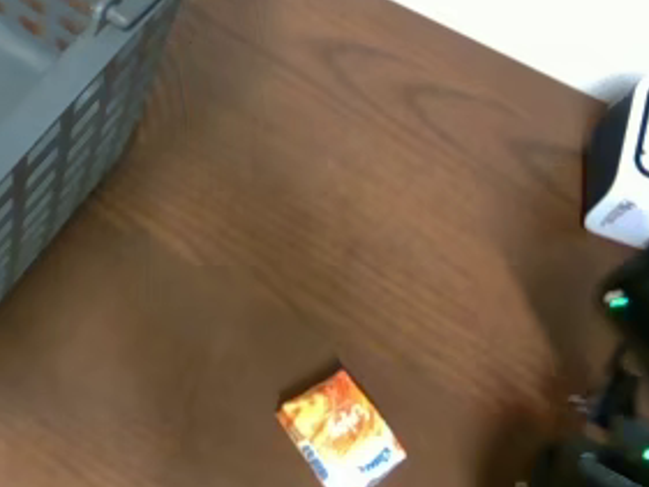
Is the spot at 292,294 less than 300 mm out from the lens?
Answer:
No
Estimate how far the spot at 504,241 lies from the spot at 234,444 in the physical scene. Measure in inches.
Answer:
11.4 in or so.
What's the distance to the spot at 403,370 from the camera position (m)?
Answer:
Around 0.570 m.
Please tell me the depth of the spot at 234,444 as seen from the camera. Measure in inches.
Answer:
Estimated at 19.8 in.
